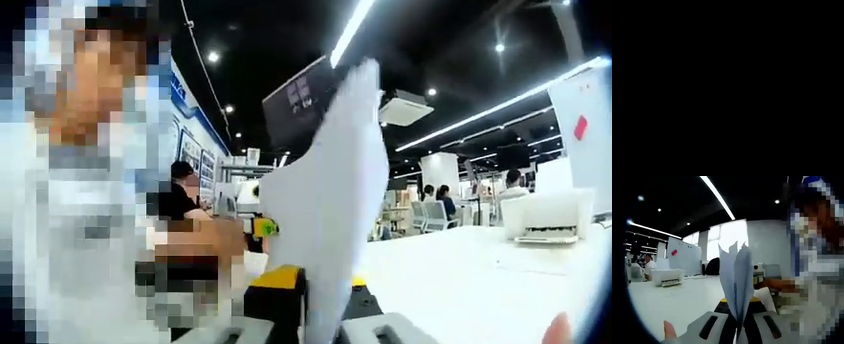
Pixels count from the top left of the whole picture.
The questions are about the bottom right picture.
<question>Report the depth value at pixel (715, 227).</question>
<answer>3.0 metres</answer>
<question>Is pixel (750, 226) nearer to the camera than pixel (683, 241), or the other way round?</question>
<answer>Pixel (683, 241)</answer>
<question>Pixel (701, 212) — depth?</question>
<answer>2.1 metres</answer>
